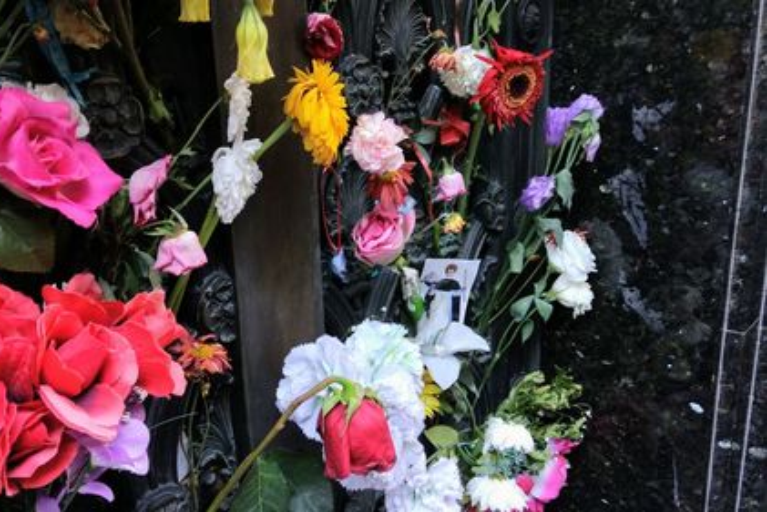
**Question:** Compute the depth of the red flower cluster near [33, 374] in camera coordinates. A rough figure will do.
**Answer:** 726 mm.

**Question:** is the camera less than 400 mm away from the white carnation near [235, 177]
**Answer:** No.

**Question:** Of pixel [511, 299] and pixel [738, 84], which sits deeper in the scene?
**Answer:** Pixel [511, 299].

